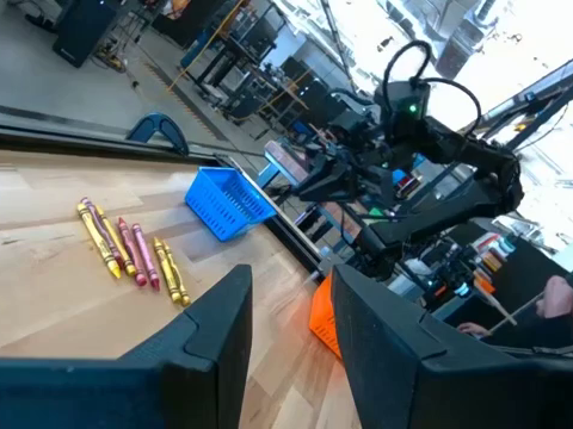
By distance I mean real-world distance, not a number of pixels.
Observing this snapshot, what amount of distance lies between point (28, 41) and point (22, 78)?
2.213 ft

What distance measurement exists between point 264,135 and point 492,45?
2.455m

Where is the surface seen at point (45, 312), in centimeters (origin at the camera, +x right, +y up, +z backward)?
(-17.1, -7.0, -26.2)

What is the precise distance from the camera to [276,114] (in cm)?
460.1

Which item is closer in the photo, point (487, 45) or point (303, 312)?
point (303, 312)

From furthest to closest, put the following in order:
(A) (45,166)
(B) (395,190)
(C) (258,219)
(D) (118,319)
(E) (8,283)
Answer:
(C) (258,219)
(B) (395,190)
(A) (45,166)
(D) (118,319)
(E) (8,283)

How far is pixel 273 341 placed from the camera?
46.8cm

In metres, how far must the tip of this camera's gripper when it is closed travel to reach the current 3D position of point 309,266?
0.669

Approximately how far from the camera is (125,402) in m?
0.033

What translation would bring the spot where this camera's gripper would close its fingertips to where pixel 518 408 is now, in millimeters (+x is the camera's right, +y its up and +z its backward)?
(21, 0, 68)

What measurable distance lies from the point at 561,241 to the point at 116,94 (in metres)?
4.446

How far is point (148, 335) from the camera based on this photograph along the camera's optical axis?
1.049 ft

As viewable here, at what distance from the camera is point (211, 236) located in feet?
1.818

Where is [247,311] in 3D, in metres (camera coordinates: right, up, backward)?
(-0.009, -0.021, -0.085)

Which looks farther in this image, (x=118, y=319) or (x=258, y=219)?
(x=258, y=219)

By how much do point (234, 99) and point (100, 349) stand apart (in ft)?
15.183

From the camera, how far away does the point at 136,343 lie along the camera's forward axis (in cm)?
30.3

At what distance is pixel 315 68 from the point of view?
14.385 ft

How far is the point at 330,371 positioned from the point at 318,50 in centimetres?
432.1

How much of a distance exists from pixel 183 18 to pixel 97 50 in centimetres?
161.0

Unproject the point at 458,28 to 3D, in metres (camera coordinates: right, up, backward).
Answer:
(1.607, 1.751, -3.717)

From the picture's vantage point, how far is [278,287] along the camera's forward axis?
601mm

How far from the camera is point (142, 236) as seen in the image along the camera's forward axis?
1.333ft

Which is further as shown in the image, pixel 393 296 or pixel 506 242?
pixel 506 242

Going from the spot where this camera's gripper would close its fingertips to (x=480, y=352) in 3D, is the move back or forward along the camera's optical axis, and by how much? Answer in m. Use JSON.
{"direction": "back", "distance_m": 0.048}

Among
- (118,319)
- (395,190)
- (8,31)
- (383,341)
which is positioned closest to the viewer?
(383,341)

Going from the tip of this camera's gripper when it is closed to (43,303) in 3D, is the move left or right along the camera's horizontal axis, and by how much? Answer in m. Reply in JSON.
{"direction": "left", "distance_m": 0.178}
